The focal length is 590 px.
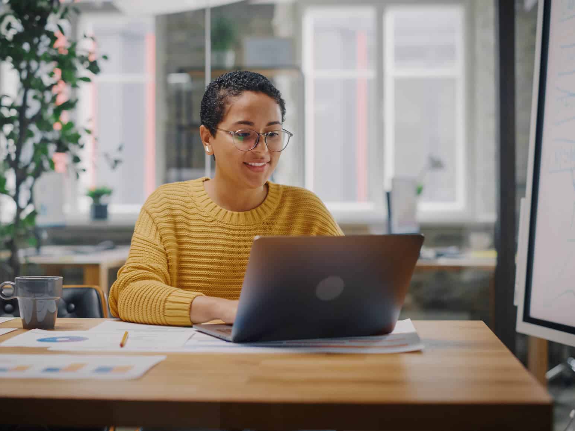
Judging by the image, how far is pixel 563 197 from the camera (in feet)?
4.94

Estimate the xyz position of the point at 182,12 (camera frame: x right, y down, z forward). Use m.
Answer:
(-0.86, -1.66, 4.85)

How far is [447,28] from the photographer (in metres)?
4.95

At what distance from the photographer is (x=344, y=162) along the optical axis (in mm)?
4959

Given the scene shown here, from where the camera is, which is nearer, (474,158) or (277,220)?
(277,220)

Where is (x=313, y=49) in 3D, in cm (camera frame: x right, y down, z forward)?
(22, -140, 498)

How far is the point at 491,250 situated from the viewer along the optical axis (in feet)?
13.0

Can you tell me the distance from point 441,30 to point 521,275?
3.75 metres

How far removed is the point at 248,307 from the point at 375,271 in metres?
0.21

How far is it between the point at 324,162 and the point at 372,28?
1.18 metres

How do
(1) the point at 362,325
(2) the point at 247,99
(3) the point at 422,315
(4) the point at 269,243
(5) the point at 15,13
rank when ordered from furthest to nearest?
(3) the point at 422,315 → (5) the point at 15,13 → (2) the point at 247,99 → (1) the point at 362,325 → (4) the point at 269,243

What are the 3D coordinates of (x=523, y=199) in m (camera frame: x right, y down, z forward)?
(0.67, -0.04, 1.68)

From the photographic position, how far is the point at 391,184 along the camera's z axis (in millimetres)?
3286

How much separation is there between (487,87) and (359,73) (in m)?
1.02

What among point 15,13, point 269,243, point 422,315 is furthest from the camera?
point 422,315

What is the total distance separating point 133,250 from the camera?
138 cm

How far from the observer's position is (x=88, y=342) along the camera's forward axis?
39.7 inches

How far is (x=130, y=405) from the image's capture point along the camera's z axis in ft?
2.30

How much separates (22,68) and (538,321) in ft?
7.84

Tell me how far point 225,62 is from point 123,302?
3642 millimetres

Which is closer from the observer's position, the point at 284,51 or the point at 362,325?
the point at 362,325

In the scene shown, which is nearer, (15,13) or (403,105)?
(15,13)

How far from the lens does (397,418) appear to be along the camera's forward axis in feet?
2.30
